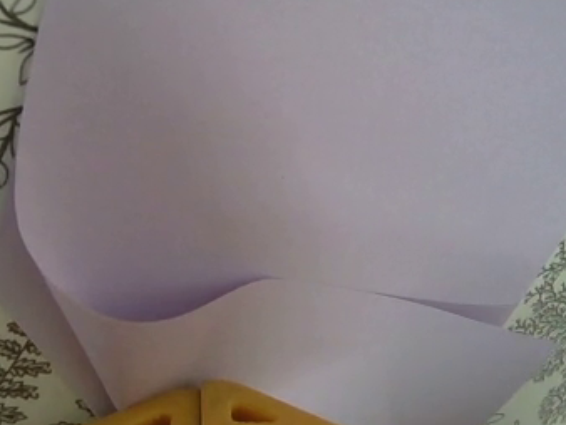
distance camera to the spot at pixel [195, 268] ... 0.082 m
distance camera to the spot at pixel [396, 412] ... 0.132 m
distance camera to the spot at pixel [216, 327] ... 0.090 m
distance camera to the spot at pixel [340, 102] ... 0.082 m
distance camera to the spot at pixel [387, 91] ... 0.086 m
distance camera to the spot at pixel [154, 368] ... 0.087 m
